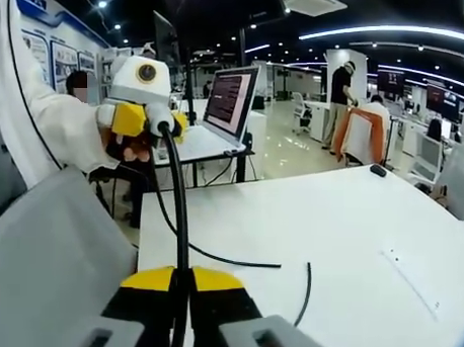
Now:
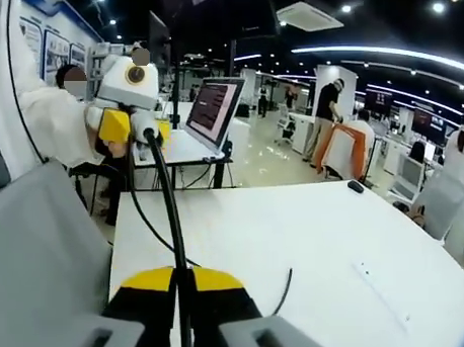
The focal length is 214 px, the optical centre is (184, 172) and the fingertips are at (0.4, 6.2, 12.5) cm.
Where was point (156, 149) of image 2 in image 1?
[171, 143]
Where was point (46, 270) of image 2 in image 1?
[68, 278]
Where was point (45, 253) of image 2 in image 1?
[66, 260]
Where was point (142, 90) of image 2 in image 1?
[154, 89]
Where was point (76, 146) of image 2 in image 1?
[90, 150]
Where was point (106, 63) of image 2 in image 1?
[116, 64]
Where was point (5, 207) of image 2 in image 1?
[22, 216]
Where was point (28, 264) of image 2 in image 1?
[50, 273]
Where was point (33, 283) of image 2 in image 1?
[56, 292]
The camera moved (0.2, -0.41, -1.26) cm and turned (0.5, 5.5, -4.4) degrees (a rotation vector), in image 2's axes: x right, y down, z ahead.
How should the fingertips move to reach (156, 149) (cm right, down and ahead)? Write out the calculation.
Same point in image 1: (171, 143)
Lens distortion: small
With the camera's turn undone = (171, 143) rotated by (-0.5, -5.5, 4.4) degrees = (152, 143)
Disparity in y = 143 - 149 = -6 px, too small to triangulate
Depth ≈ 15.0 cm
Right of the camera = (x - centre x) × depth / focal length = (156 - 184) × 15.0 / 214 = -2.0 cm
Down from the camera = (y - centre y) × depth / focal length = (149 - 172) × 15.0 / 214 = -1.6 cm
From the fingertips = (right, down, depth) - fingertips = (-2.0, -1.6, 15.0) - (0.4, 6.2, 12.5) = (-2.4, -7.8, 2.5) cm
If I closed now, would that point be between the fingertips? no
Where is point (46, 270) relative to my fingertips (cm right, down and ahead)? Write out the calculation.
Same point in image 1: (68, 278)
Lens distortion: too large to triangulate
Depth ≈ 25.1 cm
Right of the camera ≈ -21.3 cm
Down from the camera ≈ 15.0 cm
From the fingertips = (right, down, depth) - fingertips = (-21.3, 15.0, 25.1) - (0.4, 6.2, 12.5) = (-21.7, 8.8, 12.6) cm
If I closed now, would that point be between the fingertips? no
